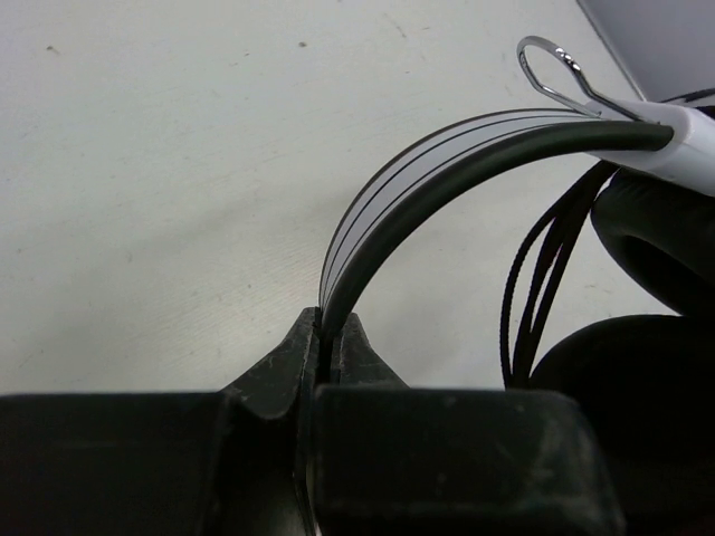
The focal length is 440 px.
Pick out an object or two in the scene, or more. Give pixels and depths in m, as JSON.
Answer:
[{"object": "white headband", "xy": [447, 168], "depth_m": 0.107}]

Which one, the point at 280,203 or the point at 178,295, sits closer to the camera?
the point at 178,295

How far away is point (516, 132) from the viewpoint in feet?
0.348

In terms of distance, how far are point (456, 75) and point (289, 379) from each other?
1.493 feet

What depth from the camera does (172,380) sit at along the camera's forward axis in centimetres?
30.9

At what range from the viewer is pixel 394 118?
0.422 metres

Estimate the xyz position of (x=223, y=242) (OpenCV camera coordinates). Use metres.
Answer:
(-0.098, -0.023, 0.344)

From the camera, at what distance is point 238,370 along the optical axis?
32.4 centimetres

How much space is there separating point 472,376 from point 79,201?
1.123 ft

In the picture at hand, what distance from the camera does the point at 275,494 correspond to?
6.5cm

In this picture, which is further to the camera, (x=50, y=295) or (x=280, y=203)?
(x=280, y=203)

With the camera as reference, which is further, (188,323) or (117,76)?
(117,76)

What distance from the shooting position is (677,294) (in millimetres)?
155

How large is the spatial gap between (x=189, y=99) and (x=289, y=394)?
0.350m

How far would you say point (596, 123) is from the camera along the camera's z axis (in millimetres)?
102

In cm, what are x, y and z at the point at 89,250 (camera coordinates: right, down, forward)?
(-18.6, -1.5, 31.2)

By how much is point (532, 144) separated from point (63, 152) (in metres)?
0.342

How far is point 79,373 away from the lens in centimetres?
29.2
